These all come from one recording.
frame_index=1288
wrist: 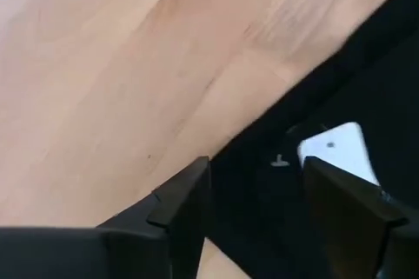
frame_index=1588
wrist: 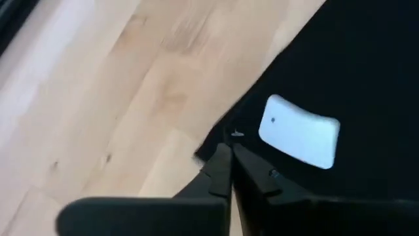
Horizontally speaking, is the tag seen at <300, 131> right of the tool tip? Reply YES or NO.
YES.
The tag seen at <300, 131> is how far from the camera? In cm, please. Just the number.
17.6
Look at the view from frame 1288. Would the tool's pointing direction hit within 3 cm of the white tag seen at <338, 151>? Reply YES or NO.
NO.
